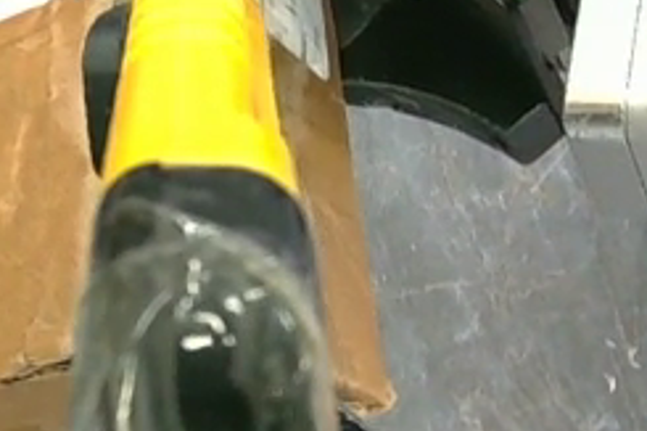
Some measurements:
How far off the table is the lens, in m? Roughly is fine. Approx. 0.47m.
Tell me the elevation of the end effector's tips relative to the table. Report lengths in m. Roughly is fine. Approx. 0.33m.
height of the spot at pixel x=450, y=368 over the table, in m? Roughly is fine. Approx. 0.00m.
